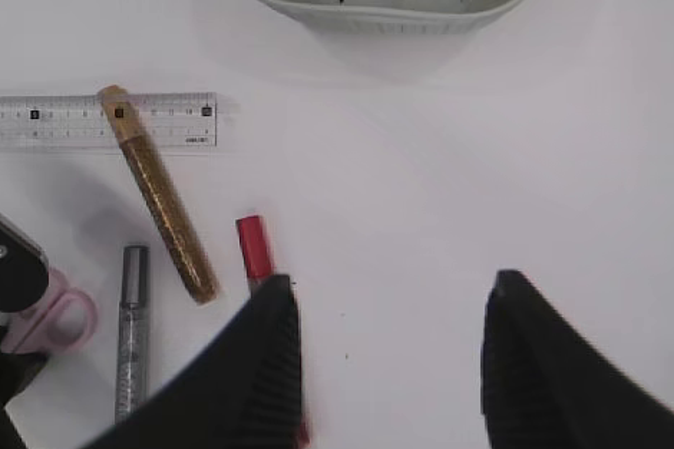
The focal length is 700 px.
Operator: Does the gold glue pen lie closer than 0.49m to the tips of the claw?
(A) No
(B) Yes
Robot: (B) Yes
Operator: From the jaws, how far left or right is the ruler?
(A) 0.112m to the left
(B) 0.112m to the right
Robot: (A) 0.112m to the left
